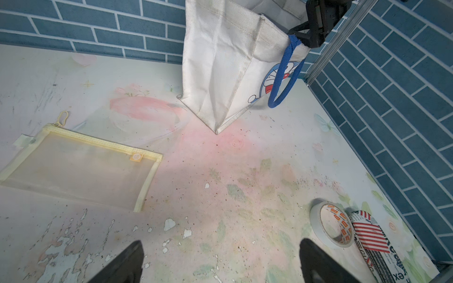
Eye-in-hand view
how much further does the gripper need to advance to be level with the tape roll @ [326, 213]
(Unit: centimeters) approximately 21.6 centimeters
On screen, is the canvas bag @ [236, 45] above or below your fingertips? above
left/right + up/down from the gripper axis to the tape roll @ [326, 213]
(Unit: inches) 10.0 inches right; 8.3 inches down
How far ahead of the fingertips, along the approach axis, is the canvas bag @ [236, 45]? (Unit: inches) approximately 10.6 inches
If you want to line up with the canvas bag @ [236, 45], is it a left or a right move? right
